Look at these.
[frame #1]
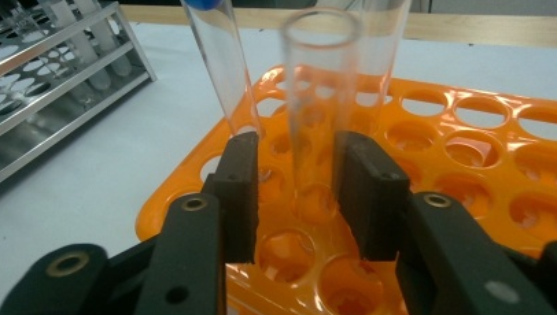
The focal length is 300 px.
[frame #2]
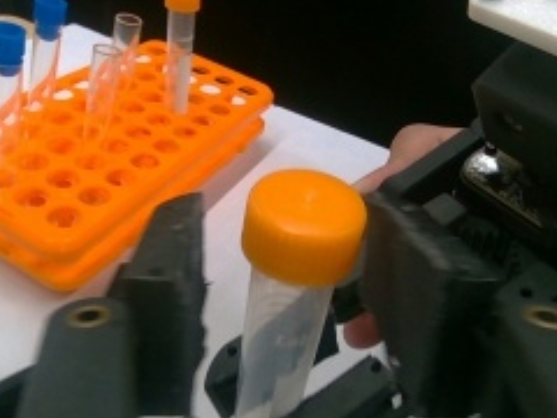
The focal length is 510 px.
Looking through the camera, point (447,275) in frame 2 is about 75 mm away.
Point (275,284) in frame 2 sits 93 mm from the camera.
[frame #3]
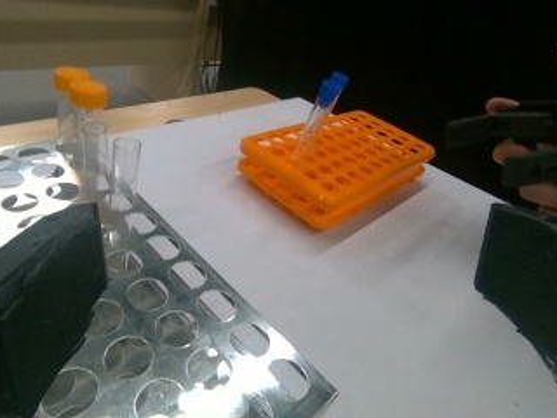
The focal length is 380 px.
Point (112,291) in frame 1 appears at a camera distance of 60 mm.
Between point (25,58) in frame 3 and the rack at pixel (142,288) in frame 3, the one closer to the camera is the rack at pixel (142,288) in frame 3.
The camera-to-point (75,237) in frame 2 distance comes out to 239 mm.
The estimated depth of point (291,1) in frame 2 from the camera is 1045 mm.
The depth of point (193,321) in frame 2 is 79 mm.
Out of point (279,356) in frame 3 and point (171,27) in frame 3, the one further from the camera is point (171,27) in frame 3.
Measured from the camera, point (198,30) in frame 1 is 92 mm away.
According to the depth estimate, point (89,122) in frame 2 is 274 mm from the camera.
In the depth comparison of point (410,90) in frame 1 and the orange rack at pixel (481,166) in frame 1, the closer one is the orange rack at pixel (481,166) in frame 1.
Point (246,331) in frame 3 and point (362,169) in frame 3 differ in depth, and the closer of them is point (246,331) in frame 3.
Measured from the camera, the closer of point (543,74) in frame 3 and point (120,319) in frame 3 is point (120,319) in frame 3.
